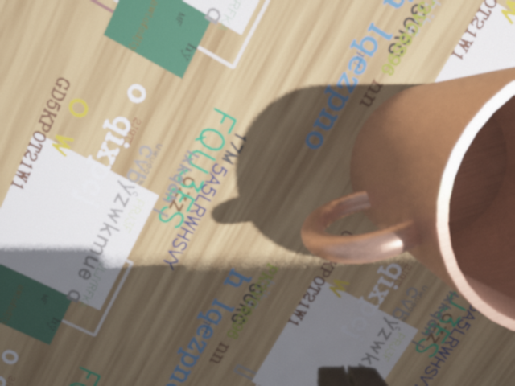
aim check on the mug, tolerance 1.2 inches nope
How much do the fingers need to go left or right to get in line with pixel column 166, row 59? left 2.8 inches
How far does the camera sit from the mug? about 4.9 inches
